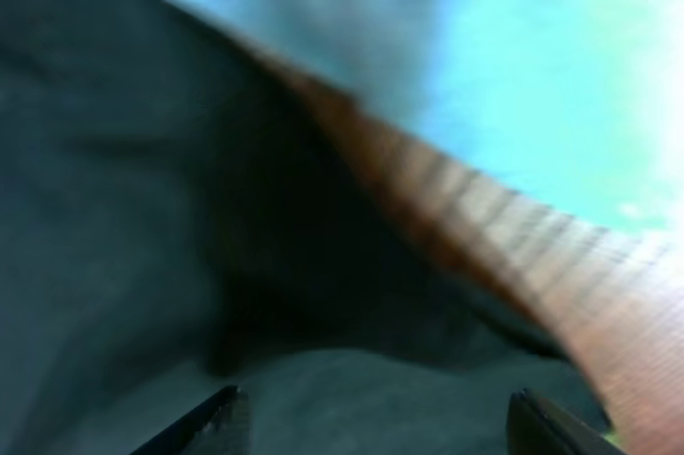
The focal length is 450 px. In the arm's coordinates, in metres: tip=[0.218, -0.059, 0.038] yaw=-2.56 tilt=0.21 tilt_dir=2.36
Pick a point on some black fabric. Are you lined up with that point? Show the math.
Black fabric: at (177, 262)
Spot straight below the gripper: (371, 265)
Gap right in the image ≈ -0.057 m
Gap up in the image ≈ 0.002 m
Image right, in the arm's axes = (cos(yaw), sin(yaw)) = (cos(-2.56), sin(-2.56)) = (-0.836, -0.549)
Image up, in the arm's axes = (-sin(yaw), cos(yaw)) = (0.549, -0.836)
Move = gap right * image right + gap up * image up = -0.057 * (-0.836, -0.549) + 0.002 * (0.549, -0.836) = (0.049, 0.030) m
Goal = tip + move = (0.218, -0.059) + (0.049, 0.030) = (0.267, -0.029) m
Length of the move = sqrt(0.049^2 + 0.030^2) = 0.057 m
Lined up (within 0.02 m)? 0.057 >= 0.02, so no
